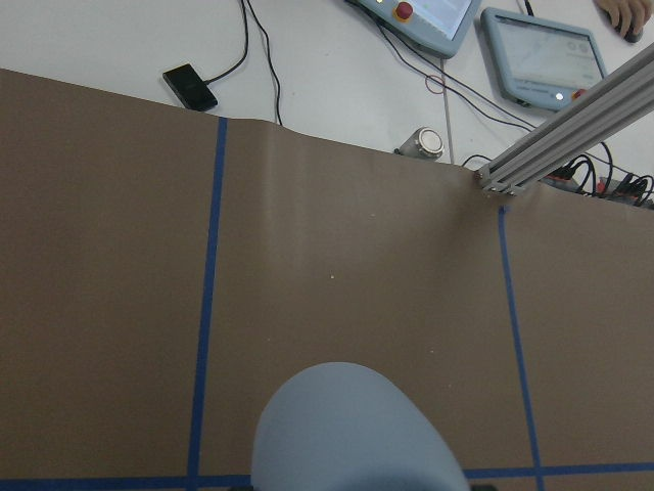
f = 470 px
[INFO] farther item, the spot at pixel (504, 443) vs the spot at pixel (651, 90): The spot at pixel (504, 443)
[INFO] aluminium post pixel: (561, 148)
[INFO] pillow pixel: Not in view
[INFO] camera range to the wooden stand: Wooden stand not visible
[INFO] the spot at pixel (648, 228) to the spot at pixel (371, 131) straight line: 19.3 in
